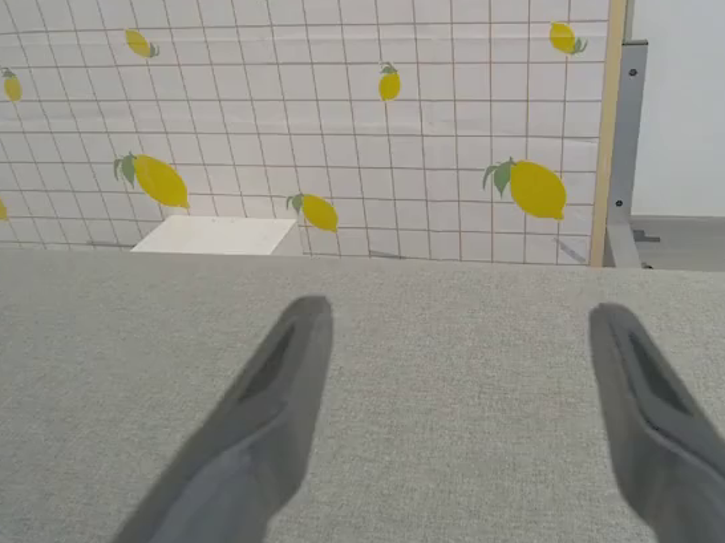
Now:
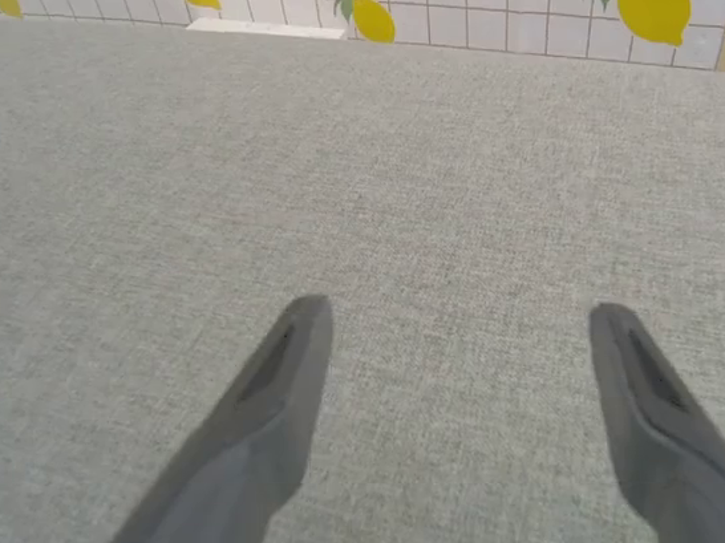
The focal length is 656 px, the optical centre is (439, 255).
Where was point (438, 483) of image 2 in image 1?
[394, 509]
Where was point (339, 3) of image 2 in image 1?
[290, 199]
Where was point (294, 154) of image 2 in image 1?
hidden
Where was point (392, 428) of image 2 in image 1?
[370, 487]
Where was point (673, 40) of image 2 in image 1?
[557, 215]
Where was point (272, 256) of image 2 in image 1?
hidden
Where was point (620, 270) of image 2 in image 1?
[481, 401]
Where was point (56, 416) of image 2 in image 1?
hidden
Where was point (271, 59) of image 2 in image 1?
[270, 282]
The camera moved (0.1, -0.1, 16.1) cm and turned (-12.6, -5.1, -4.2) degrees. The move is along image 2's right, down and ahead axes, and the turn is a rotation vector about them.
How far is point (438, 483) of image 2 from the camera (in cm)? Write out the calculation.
Same point in image 1: (394, 509)
Lens distortion: small
Without the rotation = (394, 509) rotated by (12.6, 5.1, 4.2) degrees = (441, 352)
Shift in y = 352 - 483 = -131 px
Pixels from centre = 352 - 255 = 97 px
Depth = (focal length * move down - pixels from centre * move ahead) / shift = (656 * (-0.1) - 97 * 16.1) / (-131) = (-65.6 - 1561.7) / (-131) = -1627.3 / (-131) = 12.4 cm
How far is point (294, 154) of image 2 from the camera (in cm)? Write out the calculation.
Same point in image 1: hidden, so can't triangulate
Estimated depth ~ 21.7 cm
